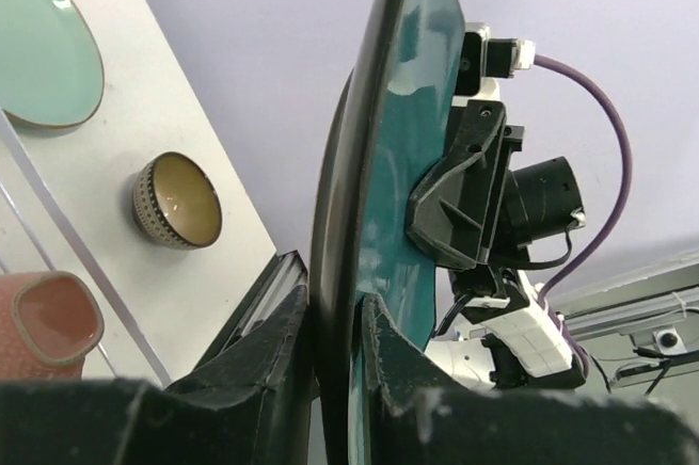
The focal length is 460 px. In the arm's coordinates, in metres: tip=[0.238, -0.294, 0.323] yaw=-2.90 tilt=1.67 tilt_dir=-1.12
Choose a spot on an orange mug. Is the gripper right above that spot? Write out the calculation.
Orange mug: at (5, 326)
Going straight down, the gripper lands: left of the image
Error right in the image ~ -0.013 m, after correcting for the viewing angle (in raw pixels, the point is right of the landing spot)
Error up in the image ~ 0.045 m
Image right, in the arm's axes = (cos(yaw), sin(yaw)) = (cos(-2.90), sin(-2.90)) = (-0.971, -0.239)
Image up, in the arm's axes = (-sin(yaw), cos(yaw)) = (0.239, -0.971)
Move = error right * image right + error up * image up = -0.013 * (-0.971, -0.239) + 0.045 * (0.239, -0.971) = (0.023, -0.041) m
Target = tip + move = (0.238, -0.294) + (0.023, -0.041) = (0.261, -0.335) m
Distance to move = sqrt(0.023**2 + (-0.041)**2) = 0.047 m
Lined up (within 0.02 m)? 0.047 >= 0.02, so no
